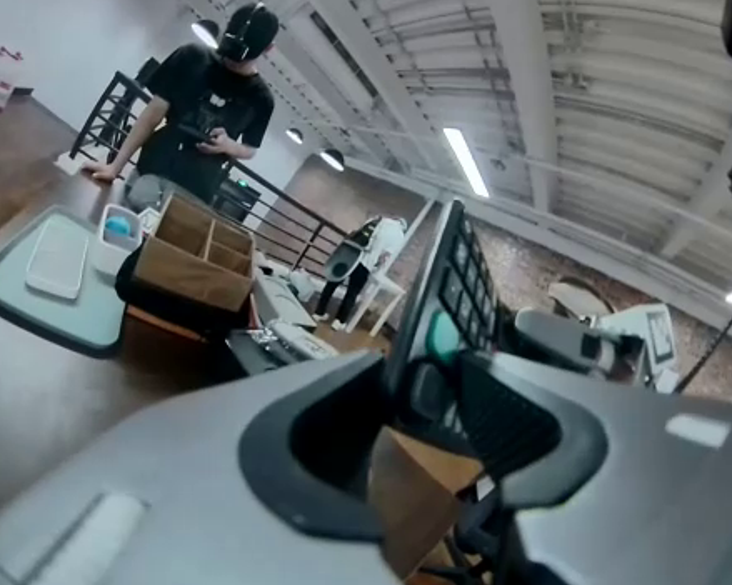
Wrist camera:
- Estimate the real-world distance between the surface at 381,169 and the surface at 285,167. In meters, please.
- 2.45 m
- depth of the surface at 492,97
In meters, please.
- 1.78 m
- Where along the depth axis is the surface at 389,19, counting from the camera? In meters, please.
- 1.53 m
